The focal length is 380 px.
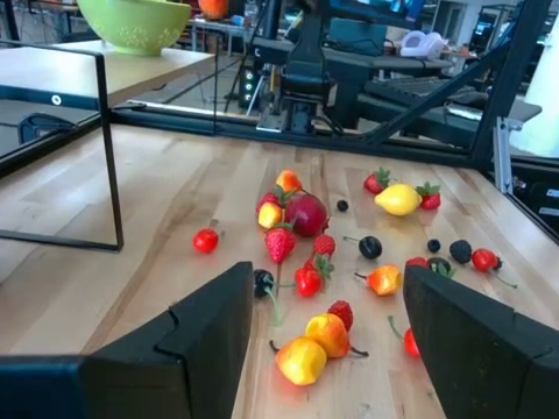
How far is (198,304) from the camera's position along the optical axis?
0.257 ft

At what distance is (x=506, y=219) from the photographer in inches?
21.57

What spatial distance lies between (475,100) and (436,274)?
803 mm

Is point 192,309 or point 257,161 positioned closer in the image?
point 192,309

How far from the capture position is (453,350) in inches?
3.06

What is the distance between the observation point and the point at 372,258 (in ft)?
1.40

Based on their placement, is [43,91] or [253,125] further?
[253,125]

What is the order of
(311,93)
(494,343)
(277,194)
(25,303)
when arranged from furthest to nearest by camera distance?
(311,93), (277,194), (25,303), (494,343)

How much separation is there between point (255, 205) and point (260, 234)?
6.8cm

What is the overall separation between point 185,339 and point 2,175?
1.800 feet

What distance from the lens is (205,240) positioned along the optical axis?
1.291 feet

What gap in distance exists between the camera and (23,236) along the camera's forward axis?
0.39m

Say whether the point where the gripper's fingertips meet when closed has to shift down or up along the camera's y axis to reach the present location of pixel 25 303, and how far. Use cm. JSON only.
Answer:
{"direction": "down", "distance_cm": 5.7}

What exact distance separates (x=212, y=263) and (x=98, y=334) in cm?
12.5

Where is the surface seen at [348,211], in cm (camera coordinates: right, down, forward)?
(9.7, 0.2, 52.3)

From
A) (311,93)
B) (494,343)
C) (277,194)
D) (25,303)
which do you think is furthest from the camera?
(311,93)

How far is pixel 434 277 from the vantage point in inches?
3.66

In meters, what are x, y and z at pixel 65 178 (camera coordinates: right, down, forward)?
(-0.279, -0.040, 0.502)

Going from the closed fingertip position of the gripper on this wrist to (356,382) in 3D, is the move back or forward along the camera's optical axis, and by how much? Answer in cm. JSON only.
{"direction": "forward", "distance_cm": 17.4}

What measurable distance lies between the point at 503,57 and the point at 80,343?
75.0 cm

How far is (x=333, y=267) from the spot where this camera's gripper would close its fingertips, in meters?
0.28

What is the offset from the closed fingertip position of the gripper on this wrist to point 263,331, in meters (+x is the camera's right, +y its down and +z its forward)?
(-0.028, 0.082, 0.207)

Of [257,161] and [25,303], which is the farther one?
[257,161]

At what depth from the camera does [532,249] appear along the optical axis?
480mm

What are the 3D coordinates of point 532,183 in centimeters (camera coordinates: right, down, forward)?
(54.4, -5.6, 78.1)

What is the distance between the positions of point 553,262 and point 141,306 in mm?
485

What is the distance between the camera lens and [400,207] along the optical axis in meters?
0.51
